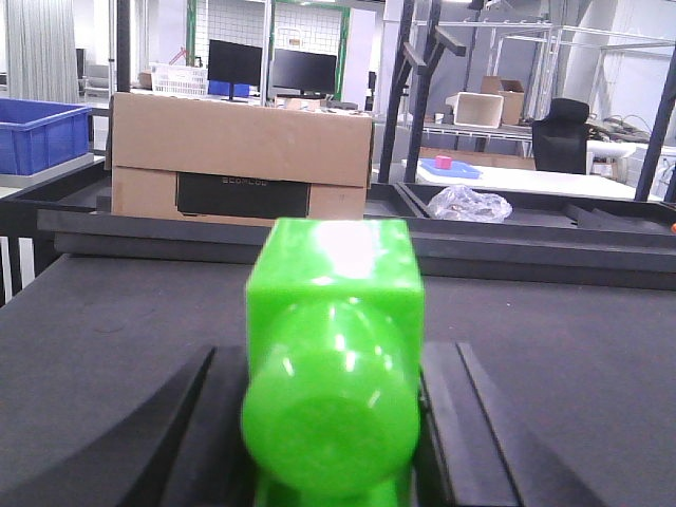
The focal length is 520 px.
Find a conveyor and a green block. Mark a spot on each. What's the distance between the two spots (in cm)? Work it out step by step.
Conveyor: pixel (570, 349), depth ≈ 78.2 cm
Green block: pixel (333, 317), depth ≈ 9.0 cm
Difference in the image plane ≈ 39.5 cm
Depth difference = 78.2 - 9.0 = 69.2 cm
Total distance = √(difference in the image plane² + depth difference²) = √(39.5² + 69.2²) = 79.7 cm
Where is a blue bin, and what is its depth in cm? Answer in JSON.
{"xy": [40, 132], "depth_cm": 146.3}
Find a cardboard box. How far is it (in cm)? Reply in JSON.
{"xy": [241, 158], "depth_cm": 93.4}
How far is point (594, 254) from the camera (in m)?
1.015
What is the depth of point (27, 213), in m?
1.255
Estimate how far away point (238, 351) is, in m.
0.108
